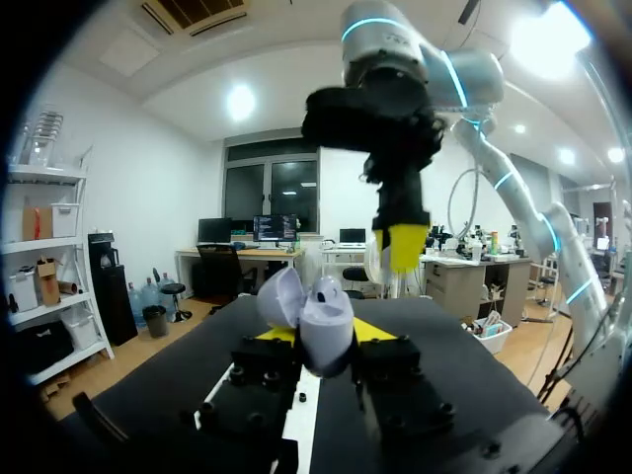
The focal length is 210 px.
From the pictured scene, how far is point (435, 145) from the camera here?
0.132m

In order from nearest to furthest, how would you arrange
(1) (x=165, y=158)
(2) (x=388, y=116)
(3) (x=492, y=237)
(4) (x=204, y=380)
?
(2) (x=388, y=116) < (4) (x=204, y=380) < (3) (x=492, y=237) < (1) (x=165, y=158)

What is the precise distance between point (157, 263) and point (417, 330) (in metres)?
2.694

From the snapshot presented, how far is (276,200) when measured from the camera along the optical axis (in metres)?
3.109

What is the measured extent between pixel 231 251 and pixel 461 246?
96.50 inches

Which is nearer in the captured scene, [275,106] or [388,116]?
[388,116]

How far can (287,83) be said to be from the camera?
5.595 feet

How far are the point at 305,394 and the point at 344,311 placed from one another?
0.230 metres

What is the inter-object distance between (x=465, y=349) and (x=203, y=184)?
349.7 centimetres

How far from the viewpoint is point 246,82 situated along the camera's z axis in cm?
157.3

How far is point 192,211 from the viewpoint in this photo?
2.575 meters

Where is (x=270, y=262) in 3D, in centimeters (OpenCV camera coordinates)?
(-65.1, 24.5, 239.8)

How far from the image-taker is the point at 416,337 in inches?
15.88

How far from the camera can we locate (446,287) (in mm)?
1299

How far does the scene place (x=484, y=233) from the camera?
194.9 cm

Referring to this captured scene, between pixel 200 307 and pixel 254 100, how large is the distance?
2.631m

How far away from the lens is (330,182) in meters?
2.909

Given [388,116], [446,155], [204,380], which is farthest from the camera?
[446,155]

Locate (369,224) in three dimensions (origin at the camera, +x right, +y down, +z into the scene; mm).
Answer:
(630, -237, 2878)

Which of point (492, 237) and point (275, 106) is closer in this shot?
point (492, 237)

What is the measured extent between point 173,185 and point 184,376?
2.786m

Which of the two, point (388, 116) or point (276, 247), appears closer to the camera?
point (388, 116)

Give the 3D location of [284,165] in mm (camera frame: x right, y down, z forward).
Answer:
(-626, -1186, 3052)
